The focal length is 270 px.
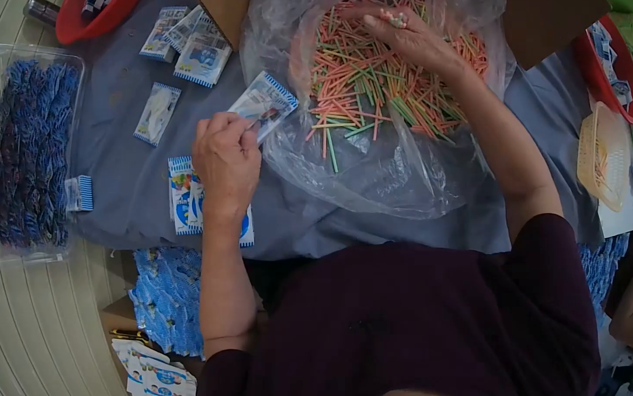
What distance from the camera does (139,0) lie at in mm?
352

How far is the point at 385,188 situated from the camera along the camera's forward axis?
339 millimetres

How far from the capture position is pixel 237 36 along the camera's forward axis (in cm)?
32.2

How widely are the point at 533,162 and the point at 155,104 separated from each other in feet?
1.863

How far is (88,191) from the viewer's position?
392mm

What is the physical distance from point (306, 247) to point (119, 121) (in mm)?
406

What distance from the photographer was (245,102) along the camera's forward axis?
1.167ft

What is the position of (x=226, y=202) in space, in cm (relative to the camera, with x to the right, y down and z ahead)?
(-9.9, 0.5, 28.6)

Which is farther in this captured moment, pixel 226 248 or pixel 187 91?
pixel 187 91

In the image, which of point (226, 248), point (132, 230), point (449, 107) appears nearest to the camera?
point (226, 248)

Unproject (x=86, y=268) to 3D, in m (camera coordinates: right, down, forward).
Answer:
(-0.731, 0.246, 0.604)

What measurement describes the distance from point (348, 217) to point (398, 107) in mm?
168

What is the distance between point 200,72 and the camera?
344 millimetres

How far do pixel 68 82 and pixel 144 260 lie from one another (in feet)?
1.573

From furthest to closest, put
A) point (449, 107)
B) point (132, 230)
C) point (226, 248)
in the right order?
point (132, 230)
point (449, 107)
point (226, 248)

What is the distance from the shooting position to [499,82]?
0.309 meters

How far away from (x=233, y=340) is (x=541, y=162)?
1.462 ft

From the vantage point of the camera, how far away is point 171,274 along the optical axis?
0.584 metres

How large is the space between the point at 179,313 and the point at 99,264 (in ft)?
1.325

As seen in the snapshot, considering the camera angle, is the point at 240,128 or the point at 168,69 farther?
the point at 168,69

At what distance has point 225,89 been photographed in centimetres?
37.4

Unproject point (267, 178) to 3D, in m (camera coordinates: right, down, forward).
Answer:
(-0.070, -0.027, 0.375)

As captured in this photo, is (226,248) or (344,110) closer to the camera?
(226,248)
